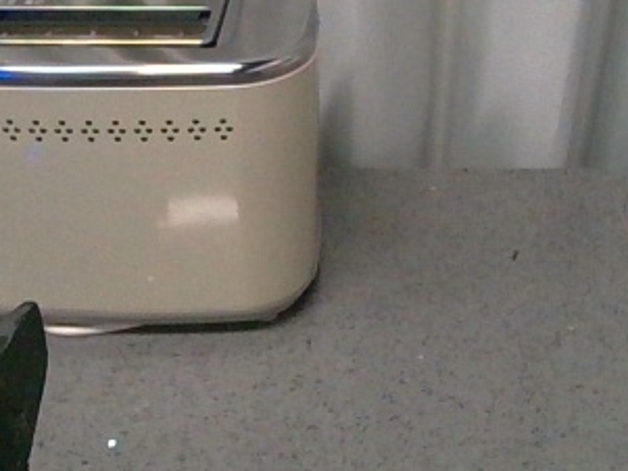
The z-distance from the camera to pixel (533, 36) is 61.1 centimeters.
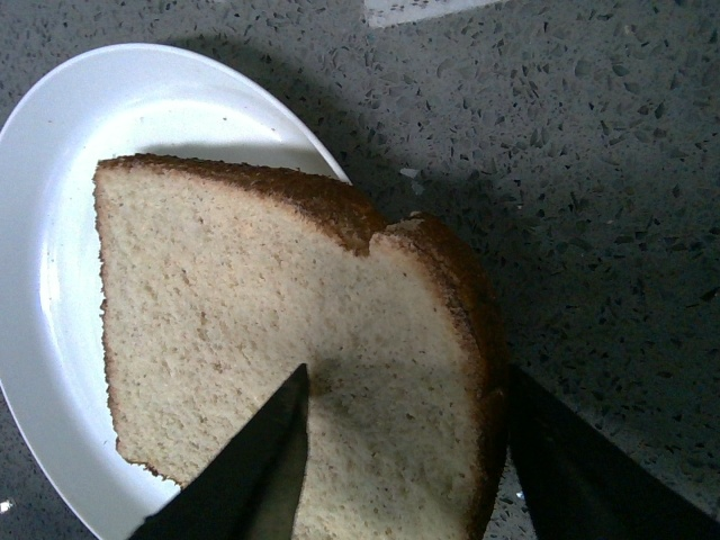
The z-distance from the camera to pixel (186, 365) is 13.4 centimeters.
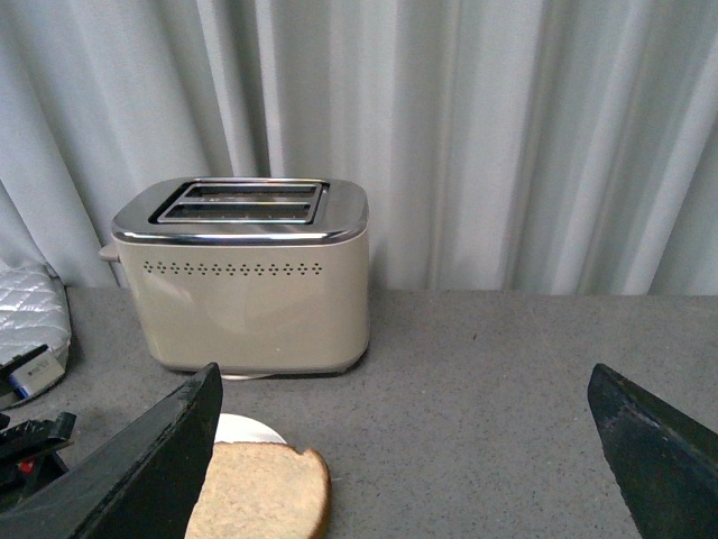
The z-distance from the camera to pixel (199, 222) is 42.4 centimeters.
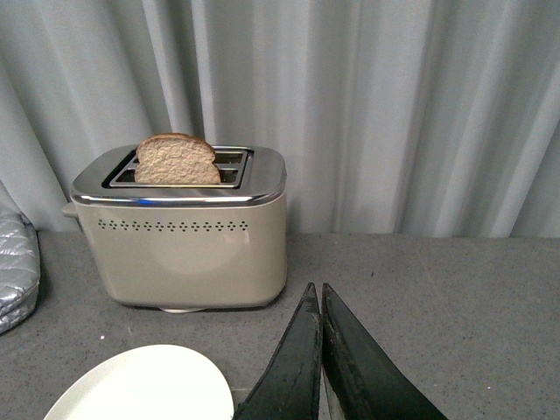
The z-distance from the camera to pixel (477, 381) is 38.5 centimeters.
